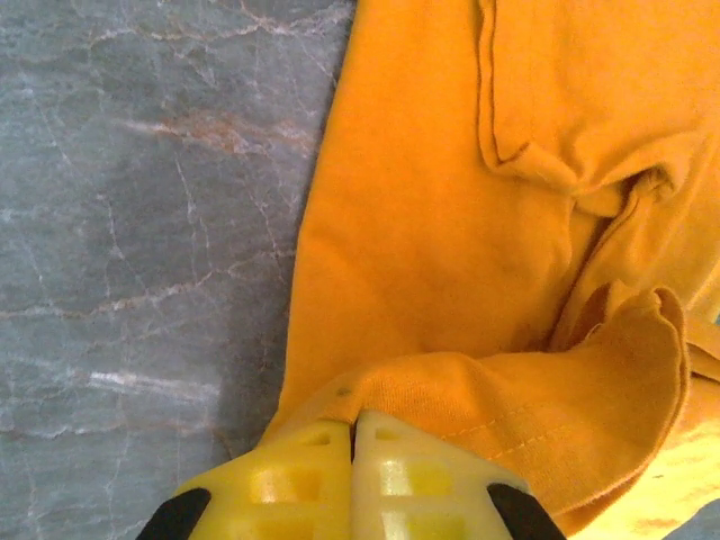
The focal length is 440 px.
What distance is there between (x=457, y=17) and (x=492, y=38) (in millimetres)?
12

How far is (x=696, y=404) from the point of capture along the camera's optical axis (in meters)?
0.139

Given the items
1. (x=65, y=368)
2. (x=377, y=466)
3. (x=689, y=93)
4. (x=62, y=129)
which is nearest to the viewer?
(x=377, y=466)

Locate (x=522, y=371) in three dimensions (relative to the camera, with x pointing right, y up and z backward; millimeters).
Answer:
(50, -30, -130)

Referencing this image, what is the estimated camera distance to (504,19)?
13.3 cm

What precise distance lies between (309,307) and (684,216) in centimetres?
16.3

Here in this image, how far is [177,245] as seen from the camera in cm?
13.3

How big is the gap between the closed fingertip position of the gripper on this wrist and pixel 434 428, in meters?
0.023

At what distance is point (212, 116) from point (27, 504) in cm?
14.1

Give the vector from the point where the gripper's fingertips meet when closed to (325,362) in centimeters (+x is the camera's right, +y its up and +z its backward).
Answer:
(-1.1, 0.3, -6.2)

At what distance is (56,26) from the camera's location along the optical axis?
10.6 centimetres

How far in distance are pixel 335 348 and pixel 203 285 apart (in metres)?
0.049

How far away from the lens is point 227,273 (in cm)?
14.1

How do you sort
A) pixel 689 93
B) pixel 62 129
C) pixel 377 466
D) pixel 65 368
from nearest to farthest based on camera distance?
1. pixel 377 466
2. pixel 62 129
3. pixel 65 368
4. pixel 689 93

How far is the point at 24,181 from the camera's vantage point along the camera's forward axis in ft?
0.378

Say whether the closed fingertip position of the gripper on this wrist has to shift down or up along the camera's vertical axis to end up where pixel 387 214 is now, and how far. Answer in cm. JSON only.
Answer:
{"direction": "up", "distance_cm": 5.3}

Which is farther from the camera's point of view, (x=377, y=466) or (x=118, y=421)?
(x=118, y=421)

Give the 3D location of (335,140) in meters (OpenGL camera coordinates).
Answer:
(-0.006, 0.040, -0.135)

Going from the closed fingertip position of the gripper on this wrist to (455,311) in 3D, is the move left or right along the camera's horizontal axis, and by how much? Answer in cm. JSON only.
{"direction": "right", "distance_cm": 3.6}

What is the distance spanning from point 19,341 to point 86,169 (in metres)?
0.055

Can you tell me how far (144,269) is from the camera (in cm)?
13.3

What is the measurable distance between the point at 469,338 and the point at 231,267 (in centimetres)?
9.2

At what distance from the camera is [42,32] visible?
106mm

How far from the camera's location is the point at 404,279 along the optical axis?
6.07 inches

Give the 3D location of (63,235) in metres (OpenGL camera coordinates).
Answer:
(-0.081, 0.010, -0.122)

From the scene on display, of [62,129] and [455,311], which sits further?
[455,311]

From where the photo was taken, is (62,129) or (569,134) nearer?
(62,129)
